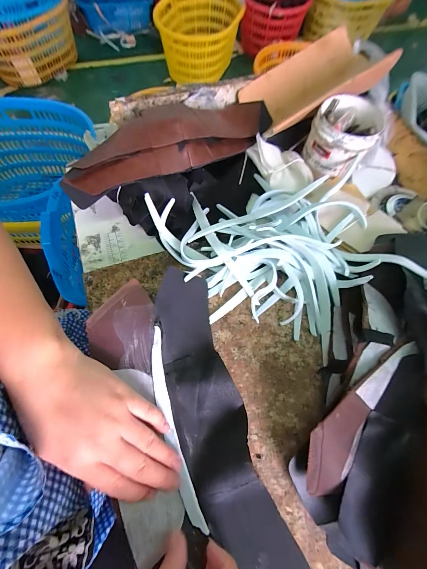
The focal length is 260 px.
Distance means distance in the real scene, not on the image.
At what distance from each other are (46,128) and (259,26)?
1.256 meters

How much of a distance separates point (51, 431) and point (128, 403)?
57mm

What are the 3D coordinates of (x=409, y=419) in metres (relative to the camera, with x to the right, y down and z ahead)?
(0.188, 0.130, 0.249)

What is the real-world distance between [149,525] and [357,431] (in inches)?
7.88

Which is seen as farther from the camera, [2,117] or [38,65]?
[38,65]

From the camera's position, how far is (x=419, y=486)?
0.728ft

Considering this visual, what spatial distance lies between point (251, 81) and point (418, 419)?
19.68 inches

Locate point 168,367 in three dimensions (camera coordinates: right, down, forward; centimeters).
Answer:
(-4.8, 8.8, 27.3)

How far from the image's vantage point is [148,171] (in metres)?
0.348

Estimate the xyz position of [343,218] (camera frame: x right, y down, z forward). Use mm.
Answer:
(177, -90, 352)

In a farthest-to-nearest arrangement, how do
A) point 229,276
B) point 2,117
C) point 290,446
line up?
point 2,117, point 229,276, point 290,446

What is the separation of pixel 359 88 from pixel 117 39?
2125mm

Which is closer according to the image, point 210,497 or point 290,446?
point 210,497

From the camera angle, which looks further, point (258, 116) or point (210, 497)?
point (258, 116)

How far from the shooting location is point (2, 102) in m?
0.971

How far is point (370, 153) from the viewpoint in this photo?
1.423 ft

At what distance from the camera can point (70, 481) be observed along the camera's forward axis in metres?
0.227

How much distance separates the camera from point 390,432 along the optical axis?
241 mm

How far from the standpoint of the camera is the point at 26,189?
1194 millimetres

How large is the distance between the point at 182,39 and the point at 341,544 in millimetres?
1957

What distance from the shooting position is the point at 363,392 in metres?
0.235

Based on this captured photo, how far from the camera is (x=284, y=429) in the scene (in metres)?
0.270

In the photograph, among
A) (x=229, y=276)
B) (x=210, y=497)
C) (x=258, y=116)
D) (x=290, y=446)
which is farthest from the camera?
(x=258, y=116)
